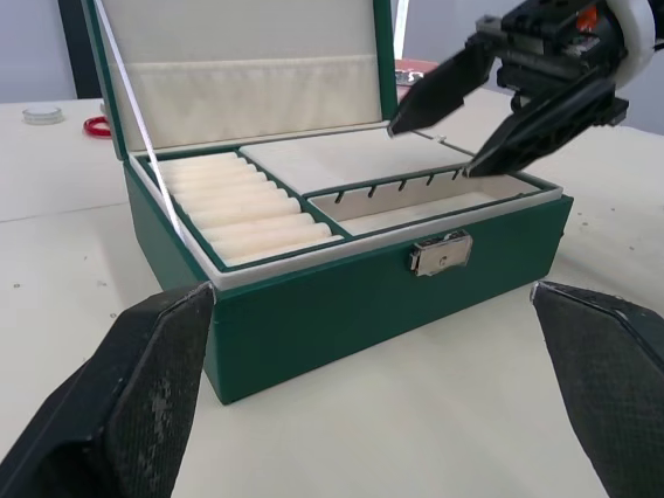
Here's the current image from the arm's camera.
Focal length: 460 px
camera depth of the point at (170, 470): 2.9 inches
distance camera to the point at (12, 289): 10.5 inches
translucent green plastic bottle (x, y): No translucent green plastic bottle visible
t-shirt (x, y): No t-shirt in view
